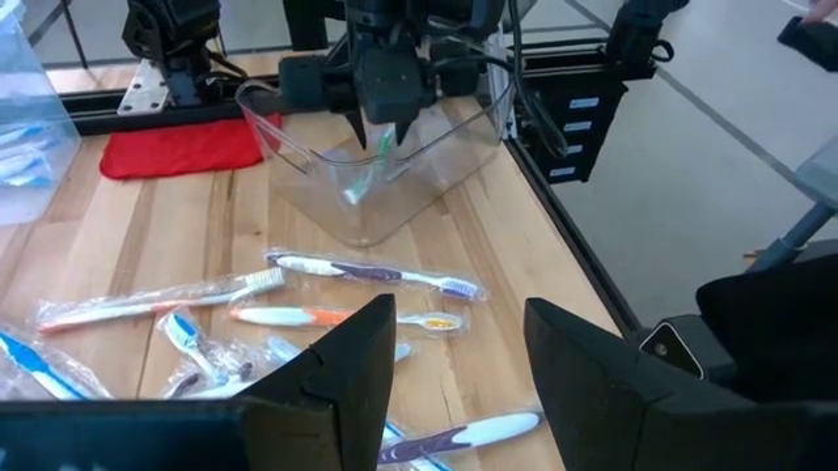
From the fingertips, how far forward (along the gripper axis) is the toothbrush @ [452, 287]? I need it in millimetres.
225 mm

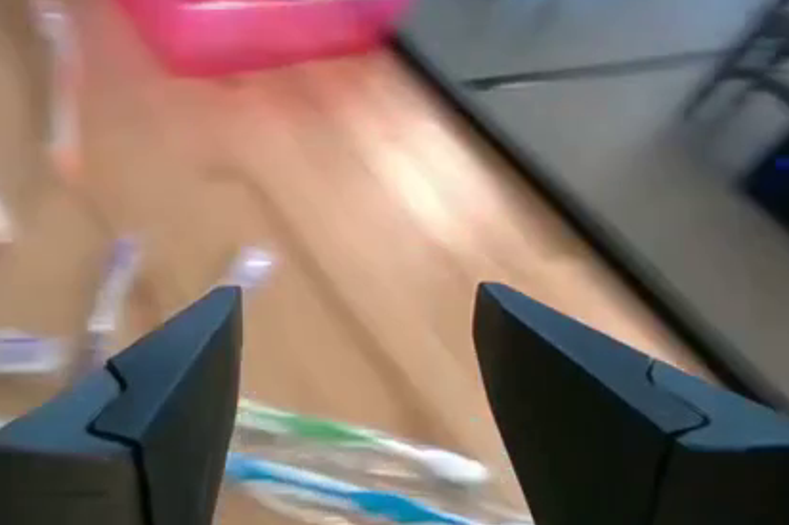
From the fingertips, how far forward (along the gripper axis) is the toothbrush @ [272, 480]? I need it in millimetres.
137 mm

